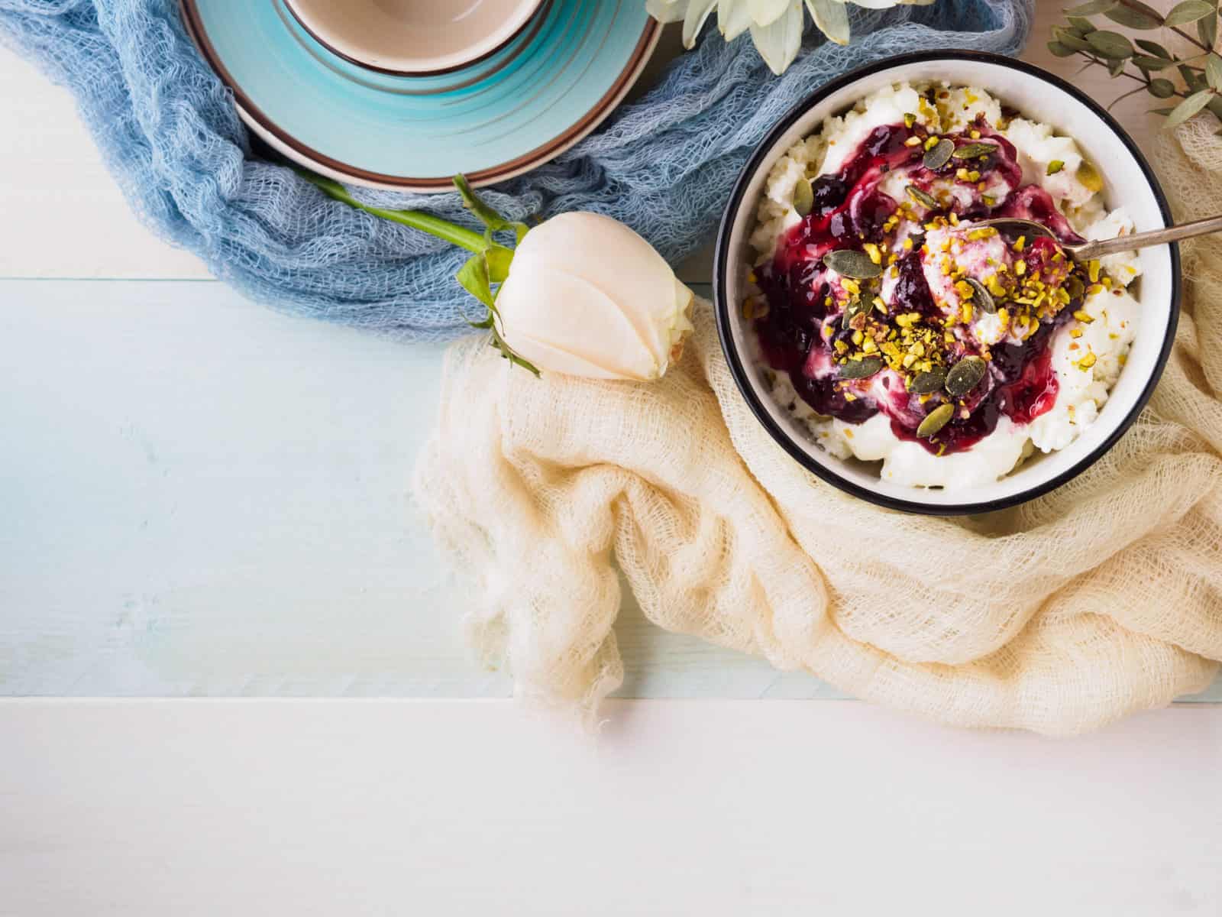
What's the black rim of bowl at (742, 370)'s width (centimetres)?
15.0 cm

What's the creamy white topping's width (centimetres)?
12.6 cm

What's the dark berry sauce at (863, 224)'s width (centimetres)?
10.5 cm

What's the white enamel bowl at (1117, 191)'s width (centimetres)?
14.9 cm

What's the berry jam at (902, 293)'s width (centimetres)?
10.4 cm

